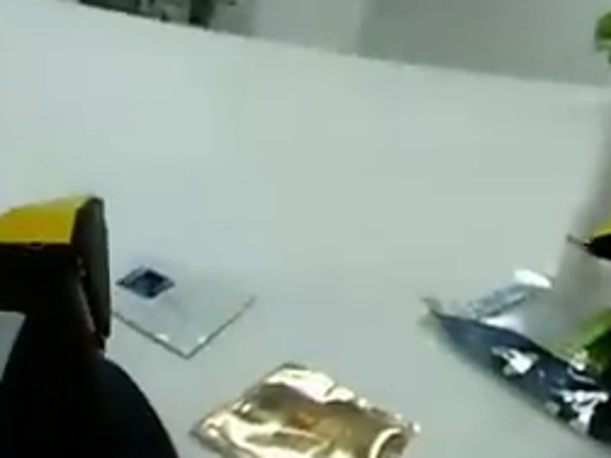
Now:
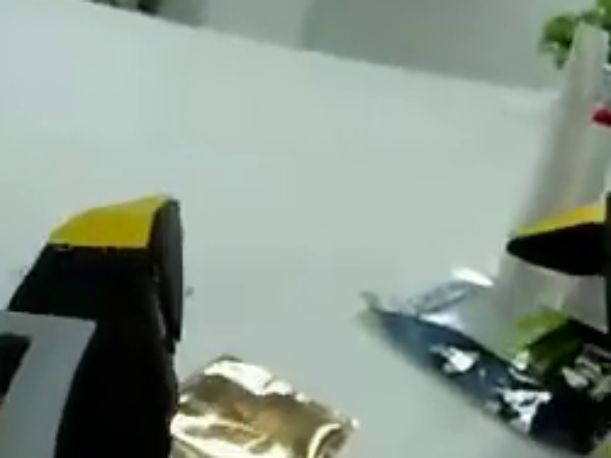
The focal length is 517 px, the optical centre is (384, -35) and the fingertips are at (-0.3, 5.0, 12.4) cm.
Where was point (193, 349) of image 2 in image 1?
[252, 358]
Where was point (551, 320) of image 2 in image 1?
[610, 320]
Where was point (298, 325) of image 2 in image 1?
[362, 331]
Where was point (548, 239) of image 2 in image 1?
out of view
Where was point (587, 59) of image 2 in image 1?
out of view
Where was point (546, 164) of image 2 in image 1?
[604, 163]
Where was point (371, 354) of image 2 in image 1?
[433, 358]
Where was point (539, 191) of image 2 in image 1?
[598, 190]
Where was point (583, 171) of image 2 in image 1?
out of view
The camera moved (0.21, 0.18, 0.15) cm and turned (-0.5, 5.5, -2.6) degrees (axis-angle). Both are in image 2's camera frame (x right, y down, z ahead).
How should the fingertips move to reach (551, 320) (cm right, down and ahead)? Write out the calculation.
Match in image 1: (610, 320)
Lens distortion: too large to triangulate
Depth ≈ 24.6 cm
Right of the camera ≈ 10.1 cm
Down from the camera ≈ 21.4 cm
From the fingertips = (right, down, depth) - fingertips = (10.1, 21.4, 24.6) - (-0.3, 5.0, 12.4) = (10.4, 16.4, 12.2) cm
Between the fingers? no
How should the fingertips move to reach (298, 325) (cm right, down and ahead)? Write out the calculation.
Match in image 1: (362, 331)
Lens distortion: too large to triangulate
Depth ≈ 20.1 cm
Right of the camera ≈ -4.1 cm
Down from the camera ≈ 17.2 cm
From the fingertips = (right, down, depth) - fingertips = (-4.1, 17.2, 20.1) - (-0.3, 5.0, 12.4) = (-3.8, 12.2, 7.7) cm
Between the fingers? no
